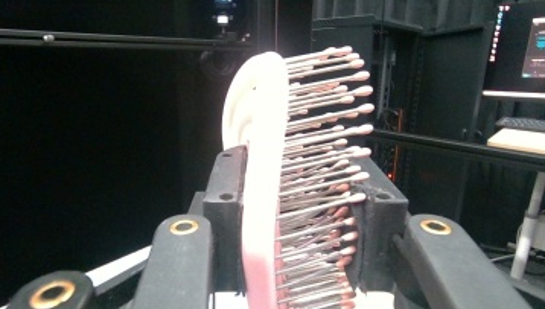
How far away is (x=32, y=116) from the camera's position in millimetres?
917

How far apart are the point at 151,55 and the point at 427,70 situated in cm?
130.8

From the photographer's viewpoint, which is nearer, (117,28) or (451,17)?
(117,28)

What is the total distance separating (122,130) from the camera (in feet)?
3.67

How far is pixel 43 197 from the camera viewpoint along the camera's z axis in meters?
0.98

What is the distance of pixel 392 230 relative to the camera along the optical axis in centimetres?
7.9

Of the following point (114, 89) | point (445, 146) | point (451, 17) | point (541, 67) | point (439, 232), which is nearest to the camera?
point (439, 232)

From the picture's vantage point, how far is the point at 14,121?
0.89 m

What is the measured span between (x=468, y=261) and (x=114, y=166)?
121.3 cm

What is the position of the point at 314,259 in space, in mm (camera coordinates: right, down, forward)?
(11, 28, 89)

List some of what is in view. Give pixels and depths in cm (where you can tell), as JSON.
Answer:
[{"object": "monitor", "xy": [544, 54], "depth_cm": 120.9}, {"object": "hairbrush", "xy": [274, 198]}]

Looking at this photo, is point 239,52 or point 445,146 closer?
point 445,146

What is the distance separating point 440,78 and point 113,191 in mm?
1479

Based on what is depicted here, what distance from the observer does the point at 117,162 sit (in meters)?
1.13

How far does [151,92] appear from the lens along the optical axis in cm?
116.6

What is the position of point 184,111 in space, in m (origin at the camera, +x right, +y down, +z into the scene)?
(-0.343, -0.167, 1.282)

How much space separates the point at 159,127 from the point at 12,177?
1.547 ft

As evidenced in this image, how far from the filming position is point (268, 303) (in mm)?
75
